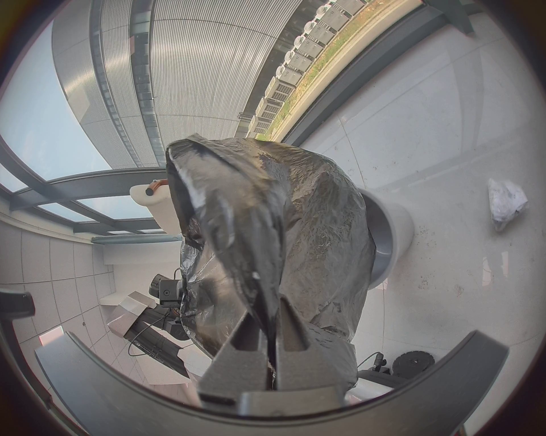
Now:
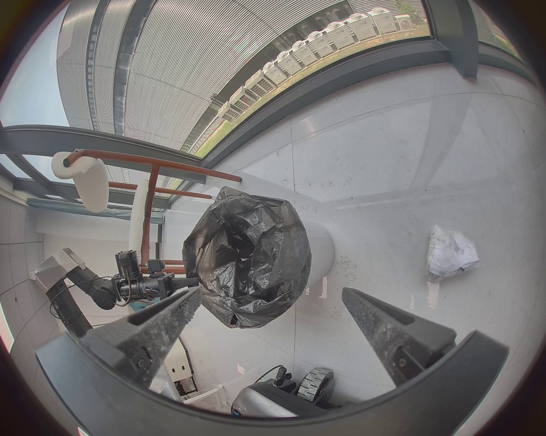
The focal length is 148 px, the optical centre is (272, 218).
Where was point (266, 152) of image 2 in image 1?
[322, 149]
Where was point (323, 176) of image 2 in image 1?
[386, 159]
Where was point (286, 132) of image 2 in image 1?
[337, 127]
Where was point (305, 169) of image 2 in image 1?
[367, 156]
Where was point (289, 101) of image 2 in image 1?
[332, 98]
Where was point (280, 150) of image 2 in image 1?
[337, 144]
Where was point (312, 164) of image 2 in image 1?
[372, 150]
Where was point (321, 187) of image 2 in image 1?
[387, 168]
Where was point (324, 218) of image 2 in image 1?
[397, 195]
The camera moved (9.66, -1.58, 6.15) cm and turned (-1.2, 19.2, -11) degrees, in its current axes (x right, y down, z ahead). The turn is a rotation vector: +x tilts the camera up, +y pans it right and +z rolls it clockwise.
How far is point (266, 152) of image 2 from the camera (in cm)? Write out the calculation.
Match in image 1: (322, 149)
Lens distortion: too large to triangulate
Estimated depth ≈ 58.8 cm
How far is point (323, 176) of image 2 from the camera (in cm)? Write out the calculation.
Match in image 1: (386, 159)
Lens distortion: too large to triangulate
Estimated depth ≈ 40.7 cm
